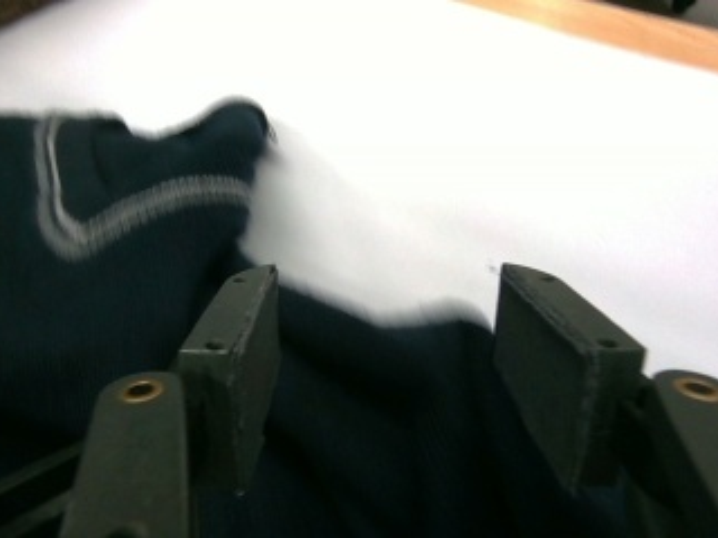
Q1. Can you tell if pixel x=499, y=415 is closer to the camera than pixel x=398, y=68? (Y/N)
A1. Y

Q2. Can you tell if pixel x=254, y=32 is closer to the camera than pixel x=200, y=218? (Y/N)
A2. N

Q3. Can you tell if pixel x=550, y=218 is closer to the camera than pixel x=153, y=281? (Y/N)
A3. N

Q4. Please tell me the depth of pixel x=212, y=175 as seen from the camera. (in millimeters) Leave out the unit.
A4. 232

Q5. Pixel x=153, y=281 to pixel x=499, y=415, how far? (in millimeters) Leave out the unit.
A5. 143

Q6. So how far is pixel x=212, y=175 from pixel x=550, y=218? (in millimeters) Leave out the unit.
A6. 165

